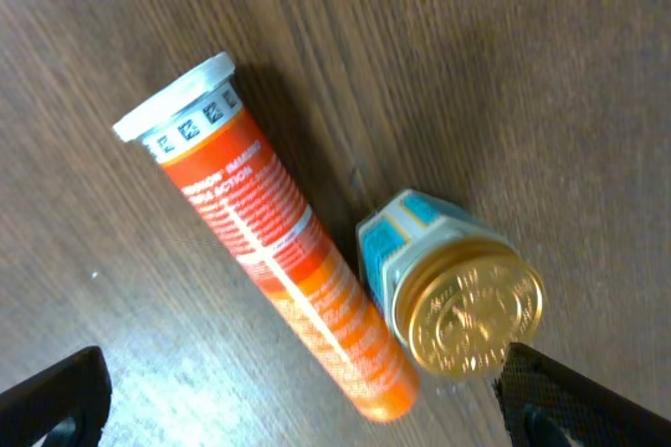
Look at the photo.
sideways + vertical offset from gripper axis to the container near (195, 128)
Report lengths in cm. Correction is 2.6 cm to the left and 5.0 cm up.
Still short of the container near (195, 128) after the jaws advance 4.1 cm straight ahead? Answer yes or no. no
